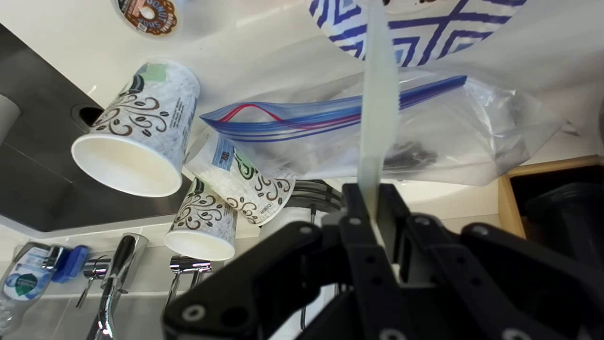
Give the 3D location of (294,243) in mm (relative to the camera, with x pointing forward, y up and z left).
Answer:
(111, -23, 3)

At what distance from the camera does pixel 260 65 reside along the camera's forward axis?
13.15 inches

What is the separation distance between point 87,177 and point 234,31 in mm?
780

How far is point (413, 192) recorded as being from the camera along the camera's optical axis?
500 mm

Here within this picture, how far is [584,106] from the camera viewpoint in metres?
0.335

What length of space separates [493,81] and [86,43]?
387mm

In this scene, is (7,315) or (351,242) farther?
(7,315)

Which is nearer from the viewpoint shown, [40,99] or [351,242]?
[351,242]

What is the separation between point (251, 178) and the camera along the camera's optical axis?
389 millimetres

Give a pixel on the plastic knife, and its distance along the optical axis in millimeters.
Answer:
[380,94], 151 millimeters

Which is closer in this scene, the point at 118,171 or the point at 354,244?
the point at 354,244

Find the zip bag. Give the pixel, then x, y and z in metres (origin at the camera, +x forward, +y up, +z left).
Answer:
[302, 124], at (0.281, 0.038, 0.001)

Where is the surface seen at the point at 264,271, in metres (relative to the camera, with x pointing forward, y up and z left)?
(0.098, -0.028, 0.011)

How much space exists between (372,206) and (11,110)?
81.2 centimetres

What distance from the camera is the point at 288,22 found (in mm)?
293

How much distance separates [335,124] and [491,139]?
0.127 m

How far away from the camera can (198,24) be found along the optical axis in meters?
0.303

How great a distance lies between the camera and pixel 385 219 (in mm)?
151

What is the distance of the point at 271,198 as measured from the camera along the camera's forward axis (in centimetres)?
40.2
